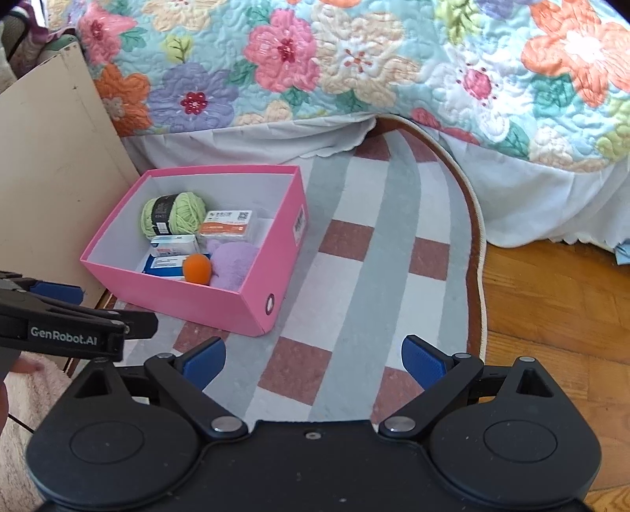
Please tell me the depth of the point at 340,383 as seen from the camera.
31.5 cm from the camera.
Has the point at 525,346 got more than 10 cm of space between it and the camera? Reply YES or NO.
YES
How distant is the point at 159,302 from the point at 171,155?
The distance is about 30.9 cm.
